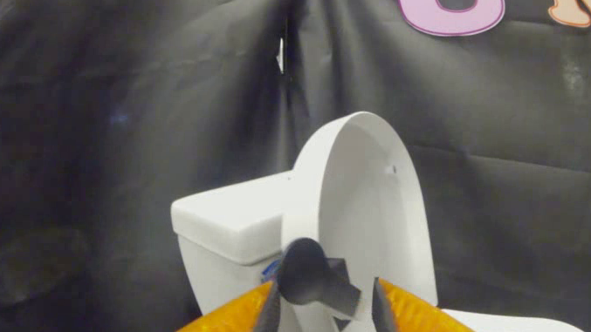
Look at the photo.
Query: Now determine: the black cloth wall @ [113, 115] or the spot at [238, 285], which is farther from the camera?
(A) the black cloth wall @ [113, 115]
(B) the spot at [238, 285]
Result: A
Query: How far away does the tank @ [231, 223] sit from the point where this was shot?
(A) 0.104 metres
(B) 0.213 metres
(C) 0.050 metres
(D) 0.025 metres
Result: B
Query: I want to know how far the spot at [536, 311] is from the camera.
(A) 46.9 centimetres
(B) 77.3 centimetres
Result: A
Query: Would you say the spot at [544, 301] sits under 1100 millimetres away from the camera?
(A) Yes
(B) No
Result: A
